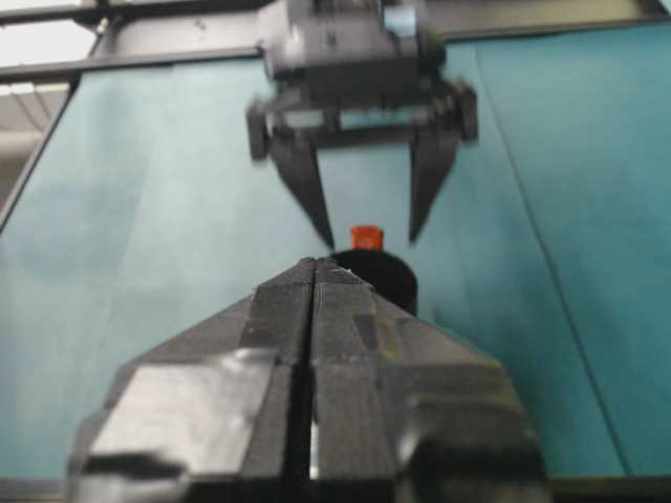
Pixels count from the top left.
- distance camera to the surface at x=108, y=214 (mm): 589
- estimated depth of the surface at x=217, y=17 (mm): 892
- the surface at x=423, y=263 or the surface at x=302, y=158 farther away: surface at x=423, y=263
